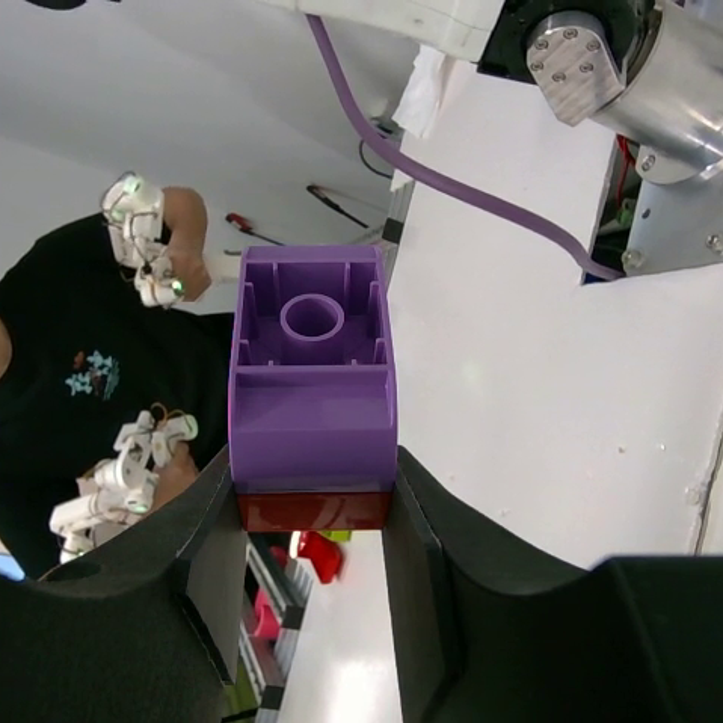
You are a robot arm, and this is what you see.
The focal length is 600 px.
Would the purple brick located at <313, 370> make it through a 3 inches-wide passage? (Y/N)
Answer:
Y
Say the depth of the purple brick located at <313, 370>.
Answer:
~0.114 meters
